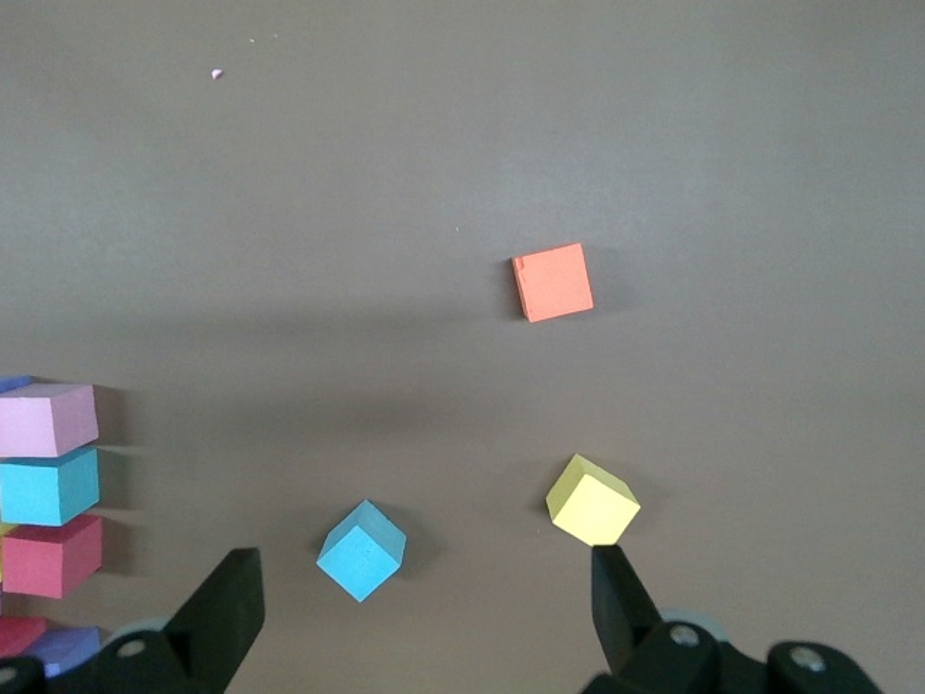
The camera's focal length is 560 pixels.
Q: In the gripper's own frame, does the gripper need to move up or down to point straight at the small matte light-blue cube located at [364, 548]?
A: down
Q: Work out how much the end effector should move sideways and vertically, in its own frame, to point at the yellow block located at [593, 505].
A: 13.5 cm to the right; 13.1 cm down
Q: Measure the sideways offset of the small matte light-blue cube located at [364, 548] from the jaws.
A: 8.4 cm to the left
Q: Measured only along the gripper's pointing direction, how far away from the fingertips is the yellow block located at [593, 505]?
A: 35.4 cm
